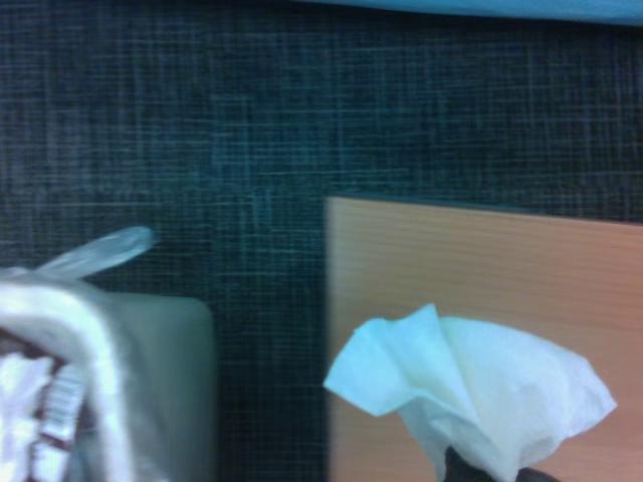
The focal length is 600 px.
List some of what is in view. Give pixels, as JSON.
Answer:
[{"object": "tissue", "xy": [472, 387]}]

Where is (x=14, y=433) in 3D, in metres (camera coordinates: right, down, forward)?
(-0.169, 0.102, 0.325)

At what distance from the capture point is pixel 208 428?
2.015 ft

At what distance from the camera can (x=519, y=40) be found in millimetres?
681

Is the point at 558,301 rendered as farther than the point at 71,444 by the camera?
No

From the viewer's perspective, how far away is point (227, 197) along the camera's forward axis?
27.05 inches

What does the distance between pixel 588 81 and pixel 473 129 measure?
13.6 centimetres

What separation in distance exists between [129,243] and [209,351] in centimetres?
28.7

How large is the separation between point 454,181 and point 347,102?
15.1 centimetres

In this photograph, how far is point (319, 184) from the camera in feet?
2.24

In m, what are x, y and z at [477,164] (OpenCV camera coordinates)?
(0.165, -0.089, 0.678)

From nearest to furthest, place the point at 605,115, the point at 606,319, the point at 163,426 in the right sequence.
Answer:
the point at 606,319, the point at 163,426, the point at 605,115

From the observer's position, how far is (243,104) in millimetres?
690

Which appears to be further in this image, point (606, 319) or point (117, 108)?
point (117, 108)

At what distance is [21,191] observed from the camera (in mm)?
693

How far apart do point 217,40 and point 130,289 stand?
30.2 cm

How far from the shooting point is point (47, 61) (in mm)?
700

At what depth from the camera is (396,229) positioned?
22.2cm
